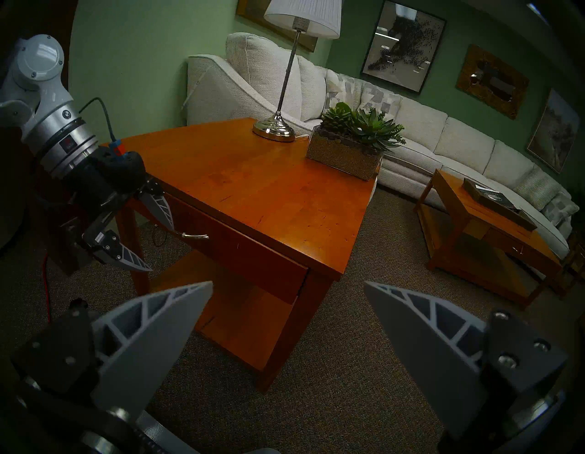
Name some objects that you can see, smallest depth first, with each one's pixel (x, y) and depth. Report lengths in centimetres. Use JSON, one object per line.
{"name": "wooden coffee table", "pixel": [281, 225], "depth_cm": 35.0}
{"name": "silver table lamp", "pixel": [319, 18], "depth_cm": 50.6}
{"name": "green succulent planter", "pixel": [344, 154], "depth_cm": 60.2}
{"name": "wooden coffee table", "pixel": [474, 247], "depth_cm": 161.2}
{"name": "patterned throw pillow", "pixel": [340, 87], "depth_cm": 190.6}
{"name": "black framed picture", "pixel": [405, 41], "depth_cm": 219.8}
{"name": "patterned throw pillow", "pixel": [384, 100], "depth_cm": 226.6}
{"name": "white sectional sofa", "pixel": [435, 140], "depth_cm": 239.1}

